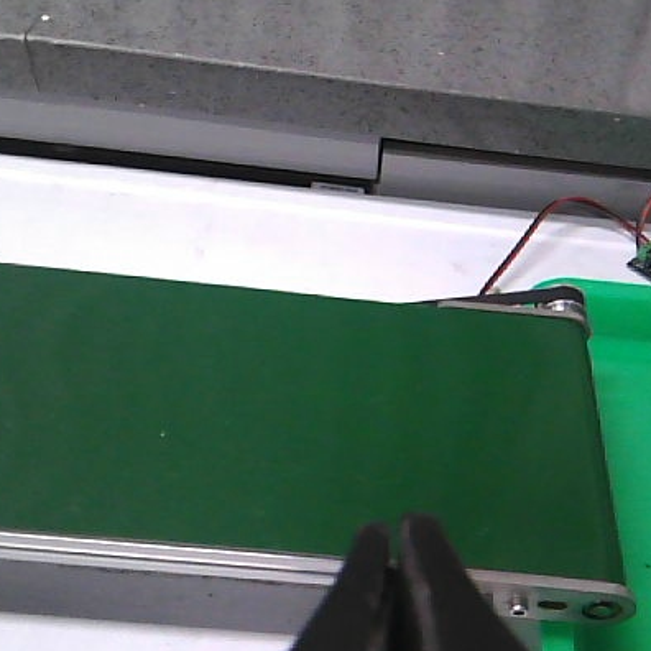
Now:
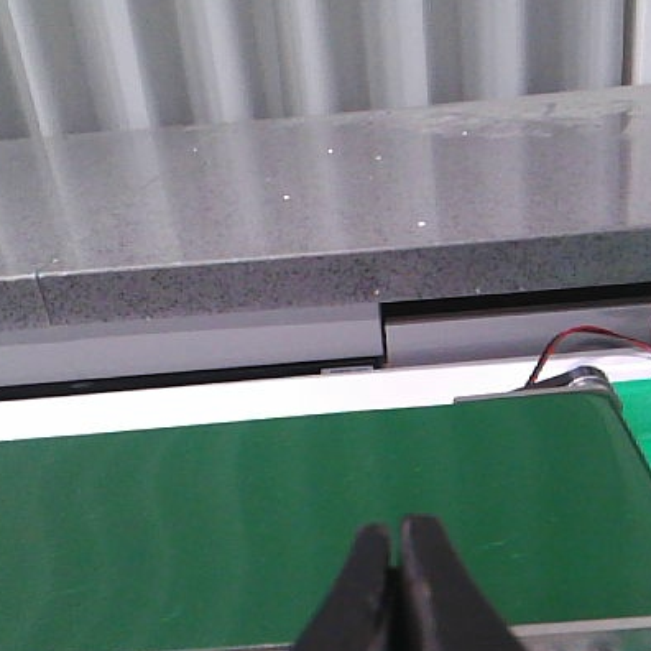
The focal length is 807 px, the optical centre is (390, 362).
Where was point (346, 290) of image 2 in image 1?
[351, 118]
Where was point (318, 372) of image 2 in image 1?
[307, 185]
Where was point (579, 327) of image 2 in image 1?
[574, 198]
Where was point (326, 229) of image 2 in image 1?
[339, 34]
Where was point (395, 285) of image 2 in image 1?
[401, 123]
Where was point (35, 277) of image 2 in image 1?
[23, 38]
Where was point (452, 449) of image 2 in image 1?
[431, 362]
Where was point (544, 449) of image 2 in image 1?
[512, 379]
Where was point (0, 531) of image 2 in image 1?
[11, 377]
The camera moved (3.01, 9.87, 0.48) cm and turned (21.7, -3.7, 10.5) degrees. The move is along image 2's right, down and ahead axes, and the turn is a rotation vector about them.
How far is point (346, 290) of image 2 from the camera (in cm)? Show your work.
Match in image 1: (351, 118)
Lens distortion: small
Corrected for the turn = (351, 118) rotated by (-21.7, 3.7, -10.5) degrees = (389, 435)
Disparity in y = 435 − 290 = 145 px
Pixels from centre = 435 − 362 = 73 px
Depth = (focal length × move down − pixels from centre × move ahead) / disparity = (807 × 9.87 − 73 × 0.48) / 145 = (7965.09 − 35.04) / 145 = 7930.05 / 145 = 54.7 cm
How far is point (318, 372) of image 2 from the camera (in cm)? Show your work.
Match in image 1: (307, 185)
Lens distortion: small
Corrected for the turn = (307, 185) rotated by (-21.7, 3.7, -10.5) degrees = (358, 506)
Disparity in y = 506 − 372 = 134 px
Pixels from centre = 506 − 362 = 144 px
Depth = (focal length × move down − pixels from centre × move ahead) / disparity = (807 × 9.87 − 144 × 0.48) / 134 = (7965.09 − 69.12) / 134 = 7895.97 / 134 = 58.9 cm
